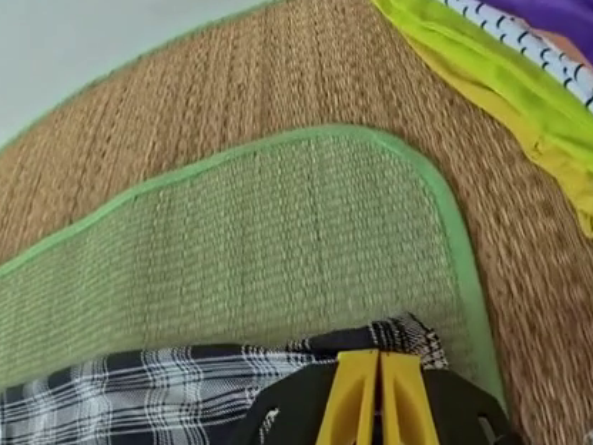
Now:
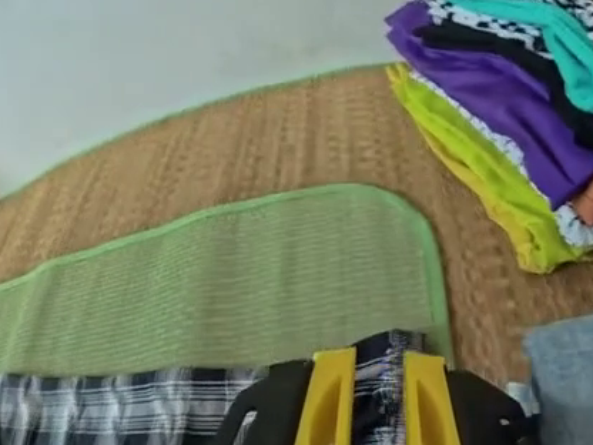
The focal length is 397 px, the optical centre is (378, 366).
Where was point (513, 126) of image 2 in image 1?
[587, 18]
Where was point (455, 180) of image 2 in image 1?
[471, 108]
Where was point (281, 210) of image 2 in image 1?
[230, 173]
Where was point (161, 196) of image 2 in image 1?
[87, 177]
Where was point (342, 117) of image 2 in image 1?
[306, 43]
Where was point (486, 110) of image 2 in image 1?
out of view
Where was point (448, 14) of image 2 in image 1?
out of view
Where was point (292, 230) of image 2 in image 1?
[246, 200]
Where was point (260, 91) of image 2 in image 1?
[202, 30]
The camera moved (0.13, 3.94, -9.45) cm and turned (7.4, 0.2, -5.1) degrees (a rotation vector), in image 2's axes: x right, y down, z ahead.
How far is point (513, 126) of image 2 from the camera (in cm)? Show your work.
Match in image 1: (587, 18)
Lens distortion: too large to triangulate
Depth: about 20.9 cm
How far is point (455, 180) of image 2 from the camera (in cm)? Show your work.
Match in image 1: (471, 108)
Lens distortion: too large to triangulate
Depth: about 32.6 cm
